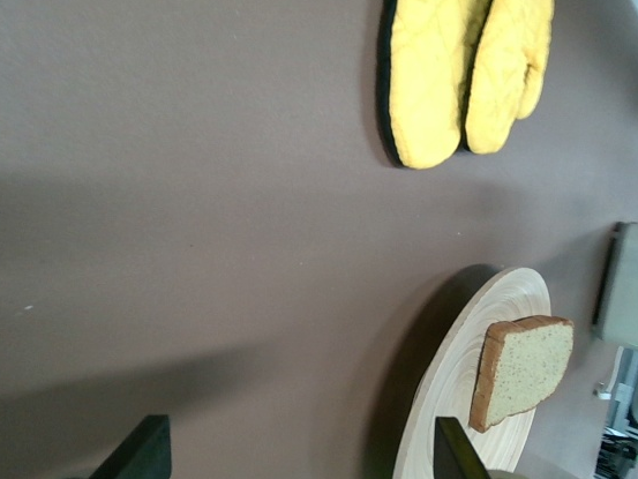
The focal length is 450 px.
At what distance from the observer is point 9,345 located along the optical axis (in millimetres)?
157

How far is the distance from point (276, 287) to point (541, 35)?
29.8cm

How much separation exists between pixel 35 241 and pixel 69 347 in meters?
0.043

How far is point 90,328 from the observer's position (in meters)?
0.176

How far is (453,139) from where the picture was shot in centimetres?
31.3

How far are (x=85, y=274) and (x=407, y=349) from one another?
256 millimetres

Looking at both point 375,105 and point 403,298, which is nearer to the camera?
point 375,105

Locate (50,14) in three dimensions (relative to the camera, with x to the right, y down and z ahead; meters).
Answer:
(-0.088, -0.073, 0.150)

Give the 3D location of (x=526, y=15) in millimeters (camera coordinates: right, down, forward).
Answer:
(151, -162, 323)

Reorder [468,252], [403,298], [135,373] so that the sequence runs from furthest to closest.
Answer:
1. [468,252]
2. [403,298]
3. [135,373]

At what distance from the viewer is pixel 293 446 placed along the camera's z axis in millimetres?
276

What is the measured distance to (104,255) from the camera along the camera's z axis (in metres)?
0.175

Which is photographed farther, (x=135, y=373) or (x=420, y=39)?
(x=420, y=39)

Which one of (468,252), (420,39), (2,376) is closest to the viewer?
(2,376)

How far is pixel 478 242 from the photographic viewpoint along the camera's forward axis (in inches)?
16.38

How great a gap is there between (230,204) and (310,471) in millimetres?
193

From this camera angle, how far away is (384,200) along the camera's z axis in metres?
0.298

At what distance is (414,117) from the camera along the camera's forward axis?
0.278 meters

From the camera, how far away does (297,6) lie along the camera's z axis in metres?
0.220

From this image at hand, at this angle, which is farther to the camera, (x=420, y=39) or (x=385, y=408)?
(x=385, y=408)

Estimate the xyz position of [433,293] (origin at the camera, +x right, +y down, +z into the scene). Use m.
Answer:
(0.096, 0.046, 0.371)

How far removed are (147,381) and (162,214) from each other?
7.5 cm

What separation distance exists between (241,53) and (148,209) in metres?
0.081
